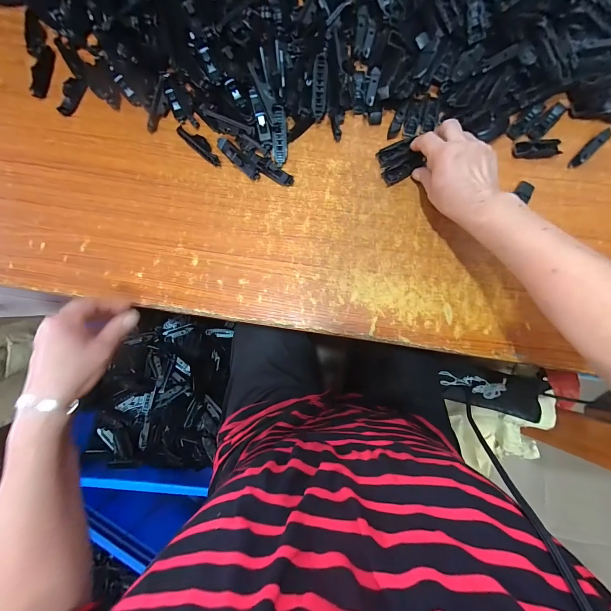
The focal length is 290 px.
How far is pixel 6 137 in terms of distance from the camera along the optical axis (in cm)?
42.0

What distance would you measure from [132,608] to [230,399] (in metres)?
0.292

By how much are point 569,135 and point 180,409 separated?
2.847ft

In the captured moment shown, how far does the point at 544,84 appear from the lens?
40.3 cm

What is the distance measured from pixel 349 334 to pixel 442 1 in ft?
1.589

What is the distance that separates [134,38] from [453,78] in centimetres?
45.2

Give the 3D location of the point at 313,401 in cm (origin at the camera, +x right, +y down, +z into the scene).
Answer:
(1.3, 15.2, 45.8)

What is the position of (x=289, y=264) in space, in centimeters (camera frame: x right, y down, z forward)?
(-2.2, -5.8, 40.4)

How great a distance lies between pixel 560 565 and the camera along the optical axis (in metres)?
0.161

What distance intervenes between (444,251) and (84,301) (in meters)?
0.453

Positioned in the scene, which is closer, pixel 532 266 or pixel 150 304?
pixel 532 266

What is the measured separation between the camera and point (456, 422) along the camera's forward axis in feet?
2.281

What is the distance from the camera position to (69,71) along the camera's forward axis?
1.429 feet

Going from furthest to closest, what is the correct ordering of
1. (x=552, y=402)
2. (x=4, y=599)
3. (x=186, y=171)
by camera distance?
(x=552, y=402), (x=186, y=171), (x=4, y=599)

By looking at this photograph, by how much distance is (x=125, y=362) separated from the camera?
2.258 feet

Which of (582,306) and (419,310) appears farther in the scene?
(419,310)

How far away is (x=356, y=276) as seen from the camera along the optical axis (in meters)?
0.400

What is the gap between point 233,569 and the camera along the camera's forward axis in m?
0.190

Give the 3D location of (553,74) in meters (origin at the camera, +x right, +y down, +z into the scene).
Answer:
(0.331, -0.308, 0.386)

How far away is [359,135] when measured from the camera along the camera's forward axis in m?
0.427

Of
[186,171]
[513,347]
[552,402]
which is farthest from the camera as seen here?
[552,402]

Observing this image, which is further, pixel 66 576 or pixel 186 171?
pixel 186 171

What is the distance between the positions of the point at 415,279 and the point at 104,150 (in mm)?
487
